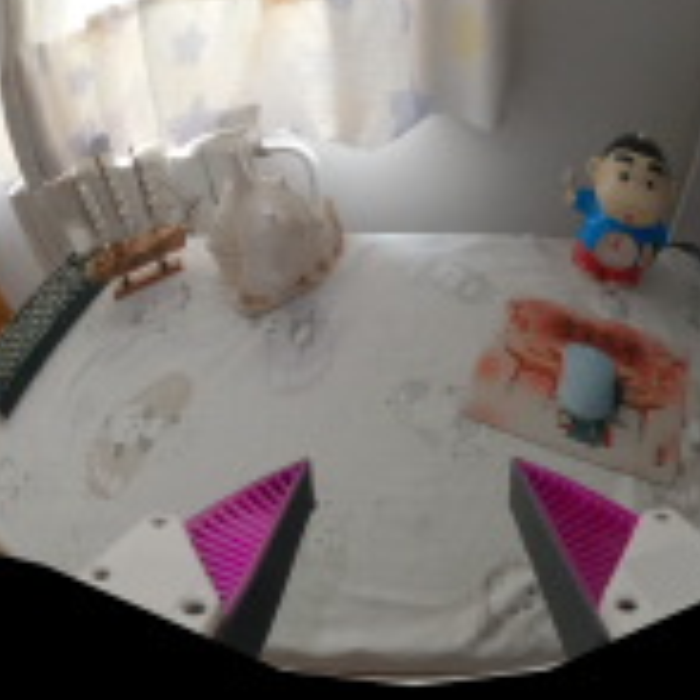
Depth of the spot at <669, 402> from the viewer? 39 cm
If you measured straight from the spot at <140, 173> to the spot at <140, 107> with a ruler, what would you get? 34 cm
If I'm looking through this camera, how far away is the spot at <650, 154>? 37 cm
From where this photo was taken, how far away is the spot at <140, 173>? 49 cm
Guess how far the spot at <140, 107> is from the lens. 67 cm
